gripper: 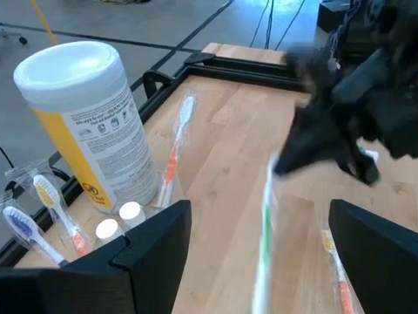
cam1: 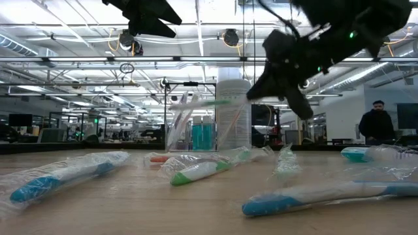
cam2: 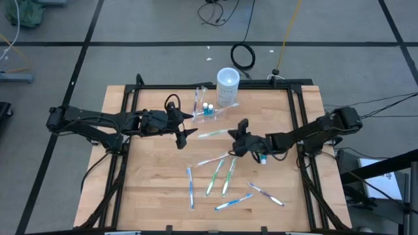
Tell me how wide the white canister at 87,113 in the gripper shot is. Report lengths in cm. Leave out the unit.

9.7

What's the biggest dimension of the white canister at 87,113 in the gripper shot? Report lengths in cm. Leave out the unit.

22.1

